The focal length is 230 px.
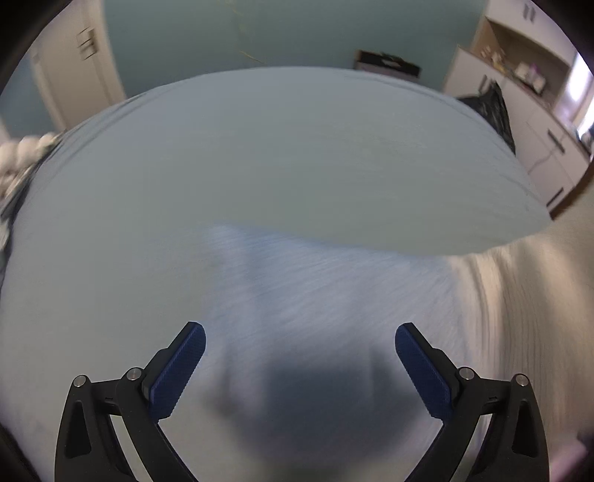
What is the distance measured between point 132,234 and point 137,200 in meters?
0.052

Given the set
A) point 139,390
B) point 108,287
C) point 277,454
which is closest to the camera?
point 139,390

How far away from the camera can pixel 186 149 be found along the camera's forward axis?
25.4 cm

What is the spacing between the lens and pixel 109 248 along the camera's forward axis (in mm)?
189

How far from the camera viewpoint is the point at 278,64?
3.303 feet

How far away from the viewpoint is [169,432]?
115 mm

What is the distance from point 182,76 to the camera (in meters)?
0.956

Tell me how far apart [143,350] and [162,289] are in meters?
0.055

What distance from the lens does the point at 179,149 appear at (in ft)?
0.835

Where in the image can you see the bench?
(260, 148)

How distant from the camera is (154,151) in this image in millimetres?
257

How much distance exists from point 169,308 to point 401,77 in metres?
1.691

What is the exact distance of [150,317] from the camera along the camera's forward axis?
6.07 inches

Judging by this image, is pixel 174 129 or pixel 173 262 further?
pixel 174 129

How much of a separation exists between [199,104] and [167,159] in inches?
6.78

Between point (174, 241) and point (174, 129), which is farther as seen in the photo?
point (174, 129)

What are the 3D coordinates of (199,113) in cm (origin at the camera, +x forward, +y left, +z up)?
(30.5, 17.2, 24.3)

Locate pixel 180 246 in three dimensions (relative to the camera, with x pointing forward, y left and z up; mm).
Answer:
(186, 109, 10)
